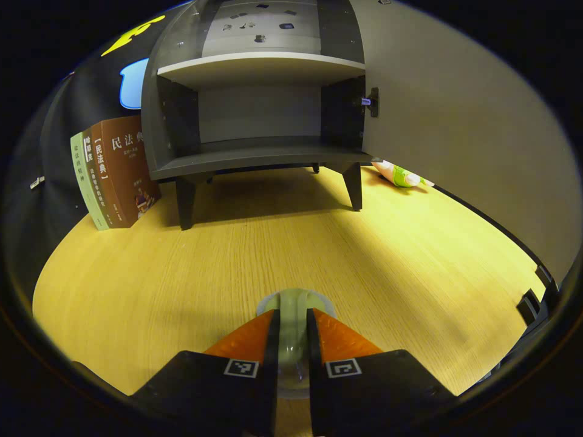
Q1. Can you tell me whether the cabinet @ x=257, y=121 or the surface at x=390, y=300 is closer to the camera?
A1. surface at x=390, y=300

